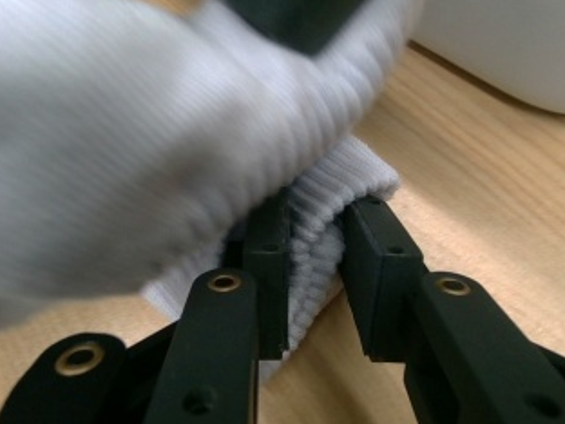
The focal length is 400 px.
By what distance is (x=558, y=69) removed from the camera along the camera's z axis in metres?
0.111

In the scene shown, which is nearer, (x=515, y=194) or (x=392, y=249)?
(x=392, y=249)

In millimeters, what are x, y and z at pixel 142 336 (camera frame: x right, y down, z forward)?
(-35, 31, 98)

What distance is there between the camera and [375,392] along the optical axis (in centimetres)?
10.0

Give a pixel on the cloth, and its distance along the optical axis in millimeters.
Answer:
[326, 218], 93 millimeters

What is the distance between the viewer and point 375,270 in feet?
0.243

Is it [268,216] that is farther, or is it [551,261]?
[551,261]

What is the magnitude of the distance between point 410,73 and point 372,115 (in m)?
0.024

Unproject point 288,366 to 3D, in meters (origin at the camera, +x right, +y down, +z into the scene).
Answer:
(0.002, 0.041, 0.105)

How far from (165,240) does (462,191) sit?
0.305 feet

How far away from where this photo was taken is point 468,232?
11.6cm

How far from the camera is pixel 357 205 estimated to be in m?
0.091

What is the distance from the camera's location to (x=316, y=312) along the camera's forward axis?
94 millimetres

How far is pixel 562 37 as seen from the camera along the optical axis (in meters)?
0.104

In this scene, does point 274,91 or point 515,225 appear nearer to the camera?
point 274,91

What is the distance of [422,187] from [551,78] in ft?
0.158

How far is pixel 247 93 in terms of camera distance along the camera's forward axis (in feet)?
0.214
